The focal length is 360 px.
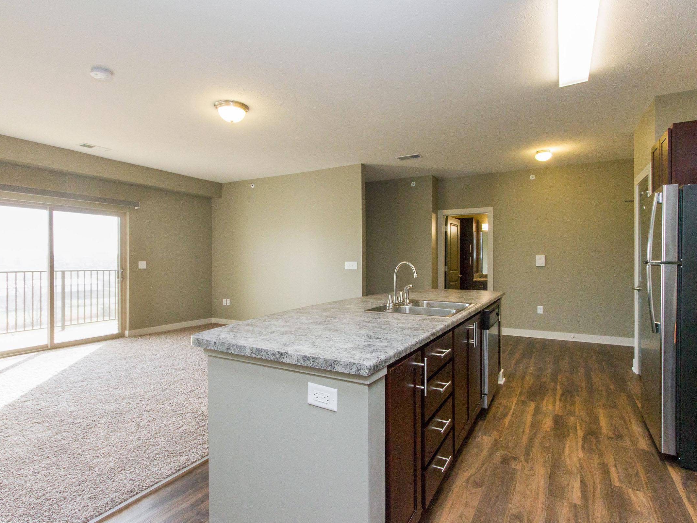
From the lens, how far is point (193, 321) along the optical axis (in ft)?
21.7

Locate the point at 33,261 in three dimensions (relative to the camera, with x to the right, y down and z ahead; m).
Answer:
(-4.08, -0.01, 4.65)

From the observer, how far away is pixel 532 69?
264 centimetres

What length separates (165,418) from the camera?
2710 millimetres

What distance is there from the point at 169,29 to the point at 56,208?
12.9 ft

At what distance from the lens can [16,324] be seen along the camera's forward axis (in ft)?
15.1

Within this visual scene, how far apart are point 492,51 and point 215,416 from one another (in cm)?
268

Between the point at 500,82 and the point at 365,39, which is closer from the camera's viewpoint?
the point at 365,39

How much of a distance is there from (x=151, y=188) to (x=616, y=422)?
21.4ft

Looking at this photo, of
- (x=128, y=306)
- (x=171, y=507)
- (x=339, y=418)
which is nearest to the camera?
(x=339, y=418)

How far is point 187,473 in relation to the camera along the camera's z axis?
6.74ft

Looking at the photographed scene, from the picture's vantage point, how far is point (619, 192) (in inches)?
205

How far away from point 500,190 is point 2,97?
6.16 m

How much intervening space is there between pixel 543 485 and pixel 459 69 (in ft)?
8.82

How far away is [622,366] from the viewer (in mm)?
4135

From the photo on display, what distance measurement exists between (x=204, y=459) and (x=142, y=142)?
3.66m

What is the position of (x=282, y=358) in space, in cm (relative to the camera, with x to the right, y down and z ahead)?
(-24, 34, 129)

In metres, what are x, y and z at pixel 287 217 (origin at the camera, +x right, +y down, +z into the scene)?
(-1.01, -0.73, 6.03)

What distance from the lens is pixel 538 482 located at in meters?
2.00

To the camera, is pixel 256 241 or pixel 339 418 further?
pixel 256 241

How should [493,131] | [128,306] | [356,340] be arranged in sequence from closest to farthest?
1. [356,340]
2. [493,131]
3. [128,306]

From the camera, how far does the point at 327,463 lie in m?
1.25

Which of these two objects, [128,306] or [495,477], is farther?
[128,306]
